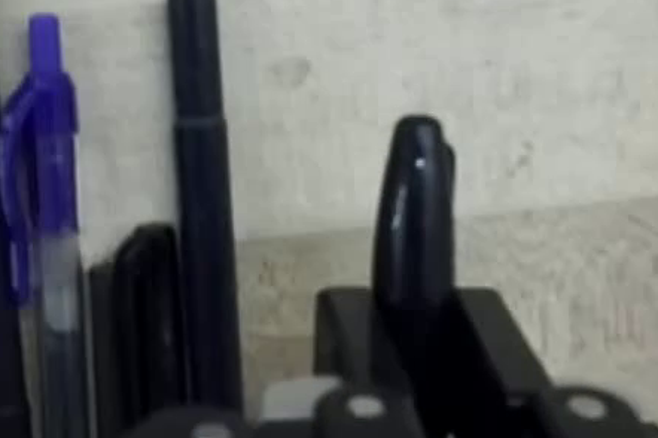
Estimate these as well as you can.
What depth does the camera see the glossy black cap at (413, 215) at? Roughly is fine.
16 cm
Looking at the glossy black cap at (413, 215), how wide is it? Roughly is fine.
1 cm
